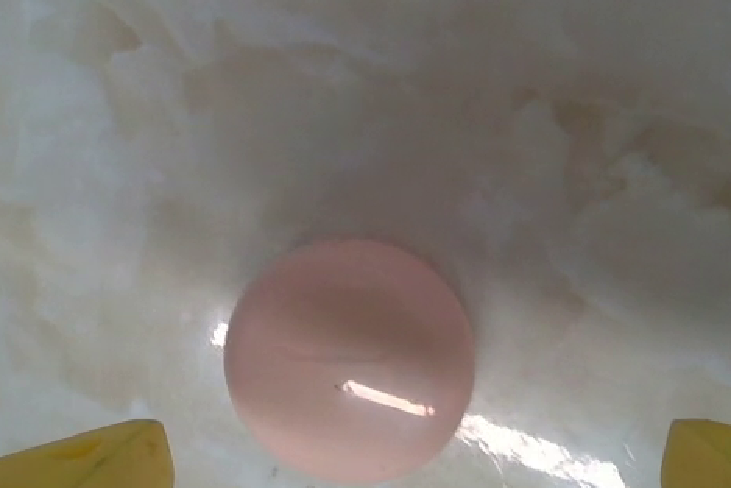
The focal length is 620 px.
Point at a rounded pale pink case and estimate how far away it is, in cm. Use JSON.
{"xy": [353, 345], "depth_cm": 11.4}
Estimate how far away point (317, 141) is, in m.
0.125
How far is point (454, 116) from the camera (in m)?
0.121
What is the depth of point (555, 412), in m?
0.130
